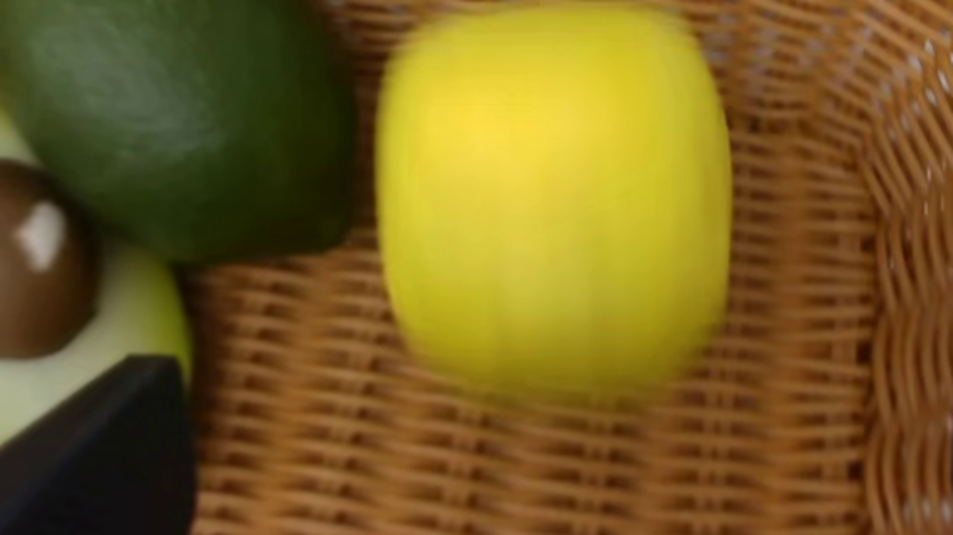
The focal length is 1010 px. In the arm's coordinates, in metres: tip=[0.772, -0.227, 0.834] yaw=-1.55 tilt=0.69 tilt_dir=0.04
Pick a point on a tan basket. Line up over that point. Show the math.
Tan basket: at (883, 5)
Where the gripper would land: (566, 429)
Error right in the image ≈ 0.071 m
Error up in the image ≈ 0.090 m
Image right, in the arm's axes = (cos(yaw), sin(yaw)) = (cos(-1.55), sin(-1.55)) = (0.021, -1.000)
Image up, in the arm's axes = (-sin(yaw), cos(yaw)) = (1.000, 0.021)
Move = error right * image right + error up * image up = 0.071 * (0.021, -1.000) + 0.090 * (1.000, 0.021) = (0.091, -0.069) m
New position = tip + move = (0.772, -0.227) + (0.091, -0.069) = (0.863, -0.296) m
Length of the move = sqrt(0.091^2 + (-0.069)^2) = 0.114 m
Lined up already (within 0.02 m)? 0.114 >= 0.02, so no
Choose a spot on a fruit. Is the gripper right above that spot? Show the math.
Fruit: at (27, 385)
Where the gripper would land: (566, 429)
Error right in the image ≈ -0.112 m
Error up in the image ≈ 0.009 m
Image right, in the arm's axes = (cos(yaw), sin(yaw)) = (cos(-1.55), sin(-1.55)) = (0.021, -1.000)
Image up, in the arm's axes = (-sin(yaw), cos(yaw)) = (1.000, 0.021)
Move = error right * image right + error up * image up = -0.112 * (0.021, -1.000) + 0.009 * (1.000, 0.021) = (0.007, 0.112) m
New position = tip + move = (0.772, -0.227) + (0.007, 0.112) = (0.779, -0.115) m
Length of the move = sqrt(0.007^2 + 0.112^2) = 0.112 m
Lined up (within 0.02 m)? 0.112 >= 0.02, so no
